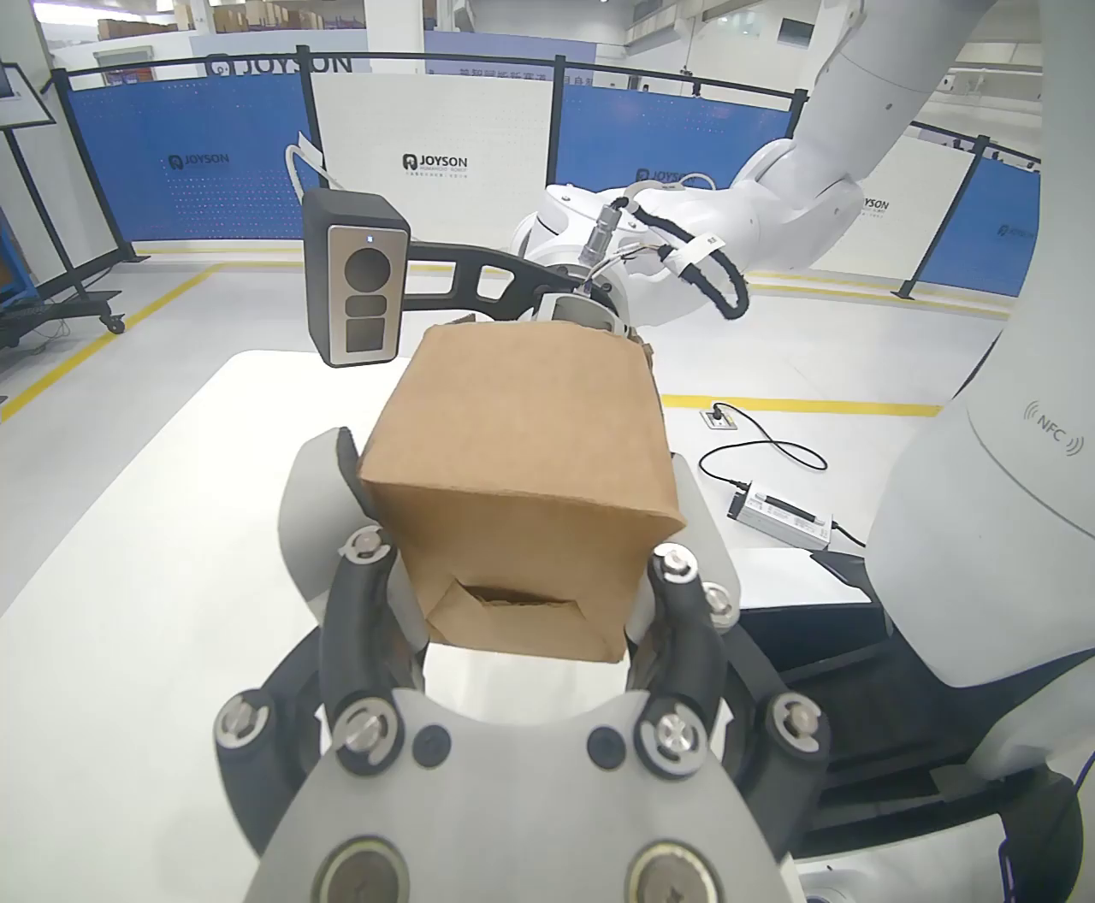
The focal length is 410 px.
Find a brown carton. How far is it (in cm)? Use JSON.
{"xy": [515, 469], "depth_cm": 9.7}
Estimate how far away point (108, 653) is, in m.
0.286
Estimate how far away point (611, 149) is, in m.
2.469
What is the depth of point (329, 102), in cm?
224.1
